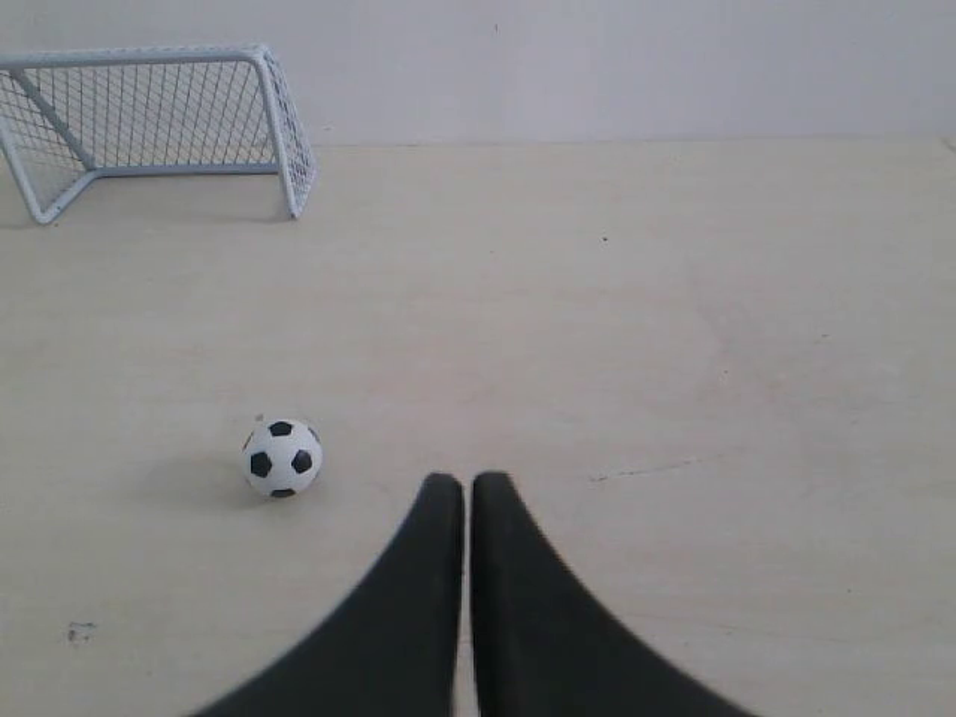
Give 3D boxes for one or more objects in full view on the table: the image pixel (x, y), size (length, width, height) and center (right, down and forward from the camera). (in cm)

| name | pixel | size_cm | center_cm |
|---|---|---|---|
| black and white ball | [281, 459] | [3.2, 2.3, 3.3] | [-8.7, 5.1, 33.7] |

